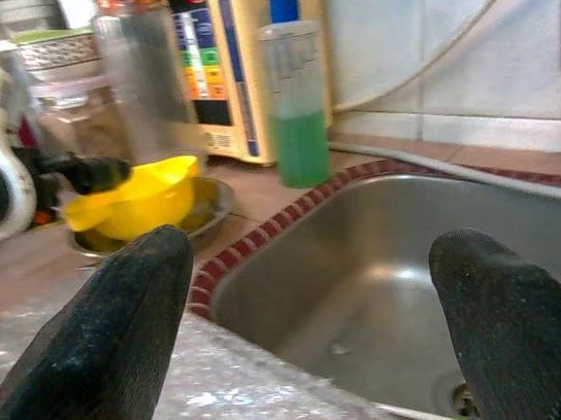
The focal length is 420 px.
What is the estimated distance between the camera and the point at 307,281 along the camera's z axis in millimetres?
453

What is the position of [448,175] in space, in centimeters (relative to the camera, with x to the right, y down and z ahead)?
(18.5, -3.8, 46.0)

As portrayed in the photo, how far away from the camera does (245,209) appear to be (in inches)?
17.25

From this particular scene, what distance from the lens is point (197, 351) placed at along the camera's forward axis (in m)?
0.236

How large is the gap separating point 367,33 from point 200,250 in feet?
1.172

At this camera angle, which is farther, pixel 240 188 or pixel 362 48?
pixel 362 48

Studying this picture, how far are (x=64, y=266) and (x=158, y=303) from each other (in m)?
0.372

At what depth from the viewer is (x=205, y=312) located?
1.019 ft

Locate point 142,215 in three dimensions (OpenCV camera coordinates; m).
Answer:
(-0.121, 0.005, 0.360)

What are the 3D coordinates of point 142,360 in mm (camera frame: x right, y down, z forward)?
(-24, 26, 70)

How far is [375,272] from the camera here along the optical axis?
0.520 meters

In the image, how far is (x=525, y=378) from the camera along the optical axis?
6.5 cm

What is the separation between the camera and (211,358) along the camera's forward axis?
230 mm

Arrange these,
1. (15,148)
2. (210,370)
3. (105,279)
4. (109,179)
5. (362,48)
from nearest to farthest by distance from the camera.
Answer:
1. (105,279)
2. (210,370)
3. (15,148)
4. (109,179)
5. (362,48)

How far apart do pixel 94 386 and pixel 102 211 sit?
322 millimetres

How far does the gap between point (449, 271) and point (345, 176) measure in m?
0.406

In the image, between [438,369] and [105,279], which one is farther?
[438,369]

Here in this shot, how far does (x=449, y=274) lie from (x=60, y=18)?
89.4 cm

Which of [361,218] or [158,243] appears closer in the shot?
[158,243]

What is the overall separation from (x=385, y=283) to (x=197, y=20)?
1.248ft

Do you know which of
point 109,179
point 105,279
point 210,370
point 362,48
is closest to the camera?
point 105,279

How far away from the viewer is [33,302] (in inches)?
12.59

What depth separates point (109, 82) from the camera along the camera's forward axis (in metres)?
0.495
